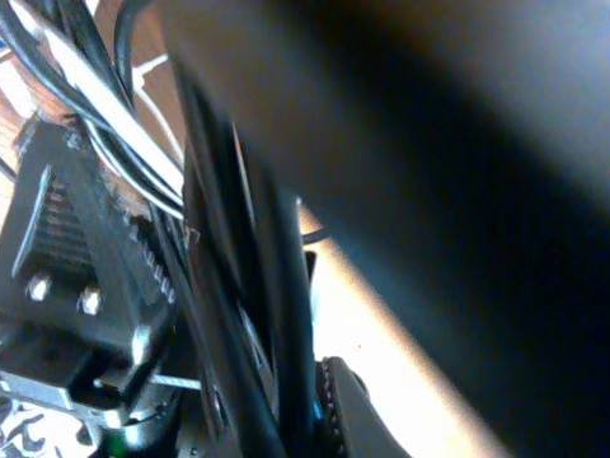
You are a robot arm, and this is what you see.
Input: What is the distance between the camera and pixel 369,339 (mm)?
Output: 844 mm.
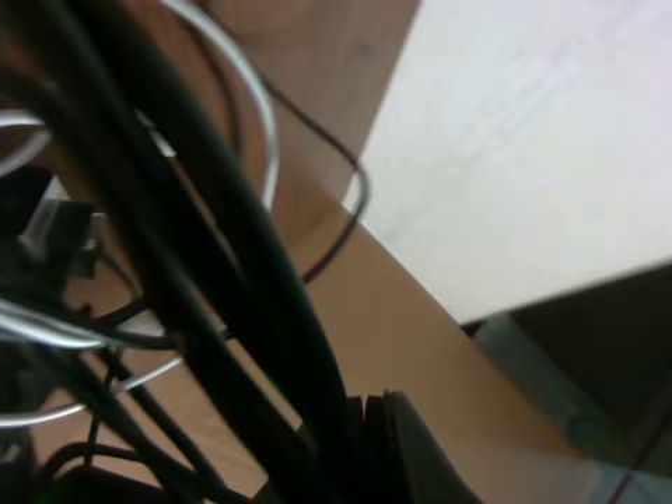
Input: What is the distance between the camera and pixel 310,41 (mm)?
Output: 356 mm.
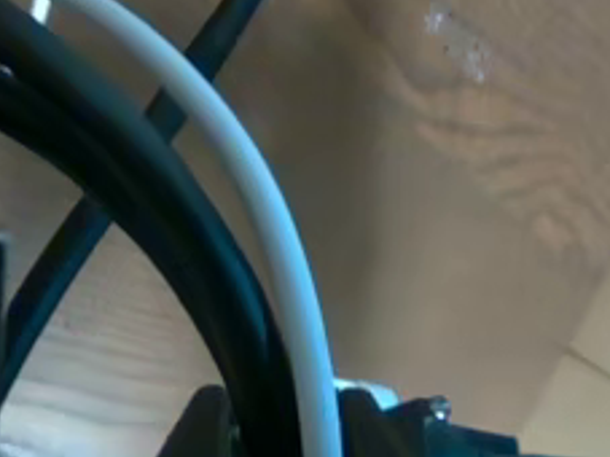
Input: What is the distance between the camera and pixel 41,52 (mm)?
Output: 80 mm.
